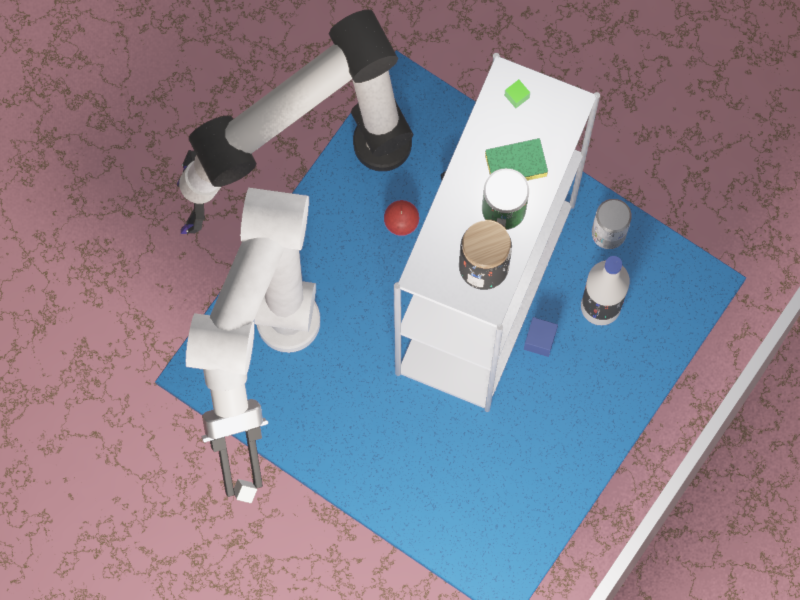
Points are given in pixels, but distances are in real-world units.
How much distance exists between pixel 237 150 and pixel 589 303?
0.761 metres

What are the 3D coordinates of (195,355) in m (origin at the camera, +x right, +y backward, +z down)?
(-0.338, -4.234, 0.092)

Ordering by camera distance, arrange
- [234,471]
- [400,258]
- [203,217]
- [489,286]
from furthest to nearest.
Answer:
[234,471]
[400,258]
[203,217]
[489,286]

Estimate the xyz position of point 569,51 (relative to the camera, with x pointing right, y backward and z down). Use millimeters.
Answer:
(372, -5619, -545)

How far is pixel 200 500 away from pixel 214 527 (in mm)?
65

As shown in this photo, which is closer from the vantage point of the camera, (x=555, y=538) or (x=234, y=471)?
(x=555, y=538)

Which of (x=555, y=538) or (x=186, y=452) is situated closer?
(x=555, y=538)

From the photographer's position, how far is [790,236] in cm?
551.5

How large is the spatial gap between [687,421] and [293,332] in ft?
3.437

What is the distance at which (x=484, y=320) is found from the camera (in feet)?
13.664

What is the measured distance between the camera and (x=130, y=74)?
5608 millimetres

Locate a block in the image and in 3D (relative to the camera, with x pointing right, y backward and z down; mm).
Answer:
(517, 93), at (194, -4229, -341)

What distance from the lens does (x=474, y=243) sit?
4049 mm

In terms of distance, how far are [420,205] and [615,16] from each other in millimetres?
975

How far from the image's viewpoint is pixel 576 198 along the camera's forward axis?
4833 mm

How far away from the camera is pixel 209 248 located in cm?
550.9

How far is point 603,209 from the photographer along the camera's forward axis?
15.615ft

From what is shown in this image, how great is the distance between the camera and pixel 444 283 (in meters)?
4.180
